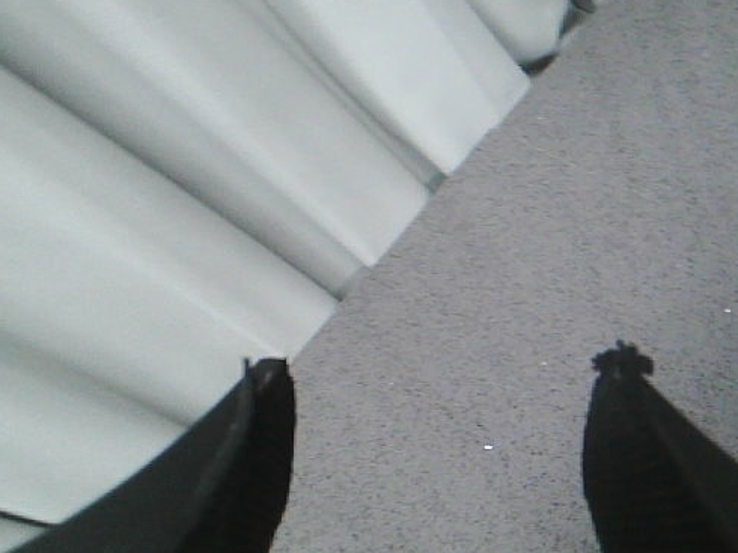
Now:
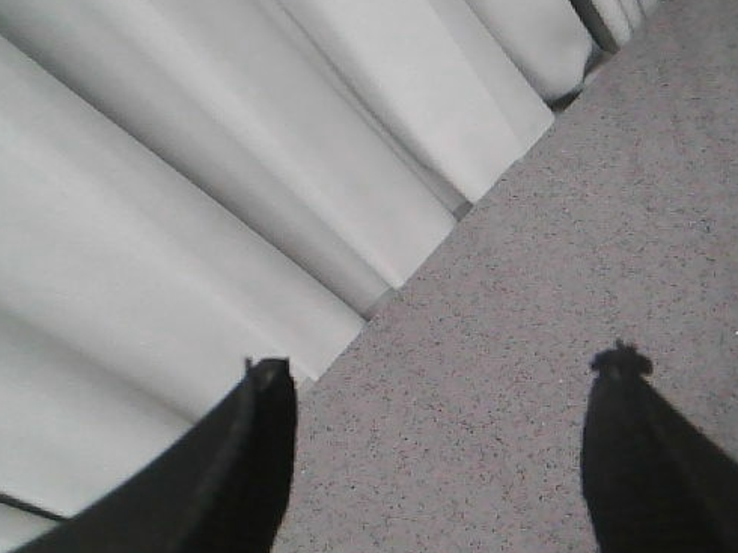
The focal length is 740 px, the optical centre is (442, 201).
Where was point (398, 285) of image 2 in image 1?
[371, 263]
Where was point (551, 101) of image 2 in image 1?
[526, 65]
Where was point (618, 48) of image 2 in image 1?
[595, 8]
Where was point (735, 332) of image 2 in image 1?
[725, 309]
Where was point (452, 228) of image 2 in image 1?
[426, 201]
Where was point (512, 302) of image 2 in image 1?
[491, 280]
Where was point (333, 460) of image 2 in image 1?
[307, 450]
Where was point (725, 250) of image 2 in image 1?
[712, 223]
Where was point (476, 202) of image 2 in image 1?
[451, 174]
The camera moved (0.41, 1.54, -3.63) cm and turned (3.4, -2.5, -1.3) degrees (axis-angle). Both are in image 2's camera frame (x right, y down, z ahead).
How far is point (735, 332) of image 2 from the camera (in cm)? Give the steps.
In image 1: (725, 309)
Lens distortion: small
With the camera's turn undone = (725, 309) rotated by (-3.4, 2.5, 1.3) degrees = (763, 364)
Parallax in y = 364 - 332 = 32 px
Pixels from centre = 364 - 201 = 163 px
Depth = (focal length × move down - pixels from centre × move ahead) / parallax = (740 × 1.54 - 163 × (-3.63)) / 32 = (1139.6 - (-591.69)) / 32 = 1731.29 / 32 = 54.1 cm
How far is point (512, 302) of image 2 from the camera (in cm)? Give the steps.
In image 1: (491, 280)
Lens distortion: small
With the camera's turn undone = (491, 280) rotated by (-3.4, 2.5, 1.3) degrees = (522, 327)
Parallax in y = 327 - 302 = 25 px
Pixels from centre = 327 - 201 = 126 px
Depth = (focal length × move down - pixels from centre × move ahead) / parallax = (740 × 1.54 - 126 × (-3.63)) / 25 = (1139.6 - (-457.38)) / 25 = 1596.98 / 25 = 63.9 cm
